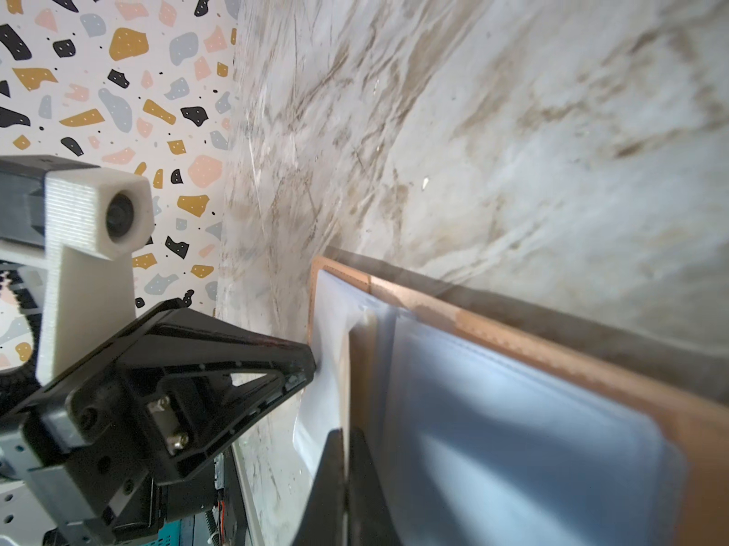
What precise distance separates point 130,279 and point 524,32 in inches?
7.49

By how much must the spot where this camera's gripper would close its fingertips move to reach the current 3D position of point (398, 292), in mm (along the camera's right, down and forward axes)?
(17, -44, 17)

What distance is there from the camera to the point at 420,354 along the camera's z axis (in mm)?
98

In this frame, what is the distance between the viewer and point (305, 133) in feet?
0.687

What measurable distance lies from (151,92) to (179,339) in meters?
0.561

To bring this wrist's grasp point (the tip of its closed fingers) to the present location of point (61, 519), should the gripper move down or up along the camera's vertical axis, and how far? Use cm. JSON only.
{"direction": "down", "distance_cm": 3.9}

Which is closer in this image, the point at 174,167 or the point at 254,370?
the point at 254,370

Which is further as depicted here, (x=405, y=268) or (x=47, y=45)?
(x=47, y=45)

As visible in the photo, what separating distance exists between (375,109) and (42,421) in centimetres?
17.2

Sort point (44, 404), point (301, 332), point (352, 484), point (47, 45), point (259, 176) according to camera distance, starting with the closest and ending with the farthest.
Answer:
1. point (352, 484)
2. point (44, 404)
3. point (301, 332)
4. point (259, 176)
5. point (47, 45)

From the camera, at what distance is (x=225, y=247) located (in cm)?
49.0

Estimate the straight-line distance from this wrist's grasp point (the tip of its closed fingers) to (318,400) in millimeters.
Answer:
61

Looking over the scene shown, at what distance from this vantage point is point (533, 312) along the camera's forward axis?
77 mm

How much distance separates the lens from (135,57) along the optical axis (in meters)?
0.485

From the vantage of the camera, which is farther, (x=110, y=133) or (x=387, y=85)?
(x=110, y=133)

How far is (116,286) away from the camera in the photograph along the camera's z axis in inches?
5.73

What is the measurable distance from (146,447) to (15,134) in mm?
591

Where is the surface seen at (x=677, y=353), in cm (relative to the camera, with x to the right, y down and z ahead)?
(5.4, 1.3, 5.6)

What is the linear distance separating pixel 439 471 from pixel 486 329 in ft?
0.135

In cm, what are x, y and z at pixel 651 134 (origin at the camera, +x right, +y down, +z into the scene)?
(5.3, -2.4, 6.0)

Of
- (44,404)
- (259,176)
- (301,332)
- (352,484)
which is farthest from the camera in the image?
(259,176)

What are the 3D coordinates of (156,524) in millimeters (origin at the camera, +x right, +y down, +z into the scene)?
(-219, 248, 311)

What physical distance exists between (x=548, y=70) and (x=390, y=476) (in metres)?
0.120

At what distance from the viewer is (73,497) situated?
0.354 feet

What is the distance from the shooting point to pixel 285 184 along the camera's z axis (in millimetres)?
240

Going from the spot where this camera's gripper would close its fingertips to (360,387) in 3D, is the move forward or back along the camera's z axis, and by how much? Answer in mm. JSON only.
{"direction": "forward", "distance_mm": 24}

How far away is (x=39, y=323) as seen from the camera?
132 mm
